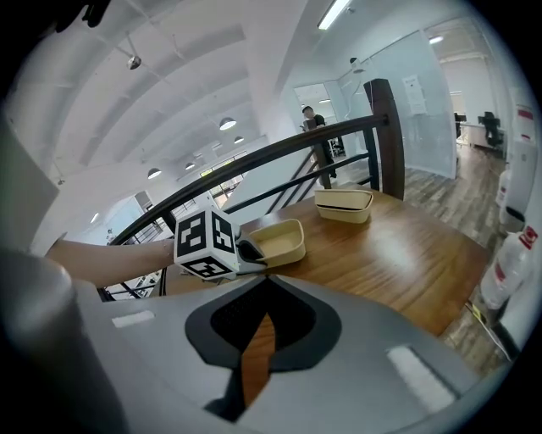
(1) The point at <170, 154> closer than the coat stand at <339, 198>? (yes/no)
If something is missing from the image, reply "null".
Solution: null
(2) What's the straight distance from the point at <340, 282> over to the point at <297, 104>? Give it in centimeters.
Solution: 350
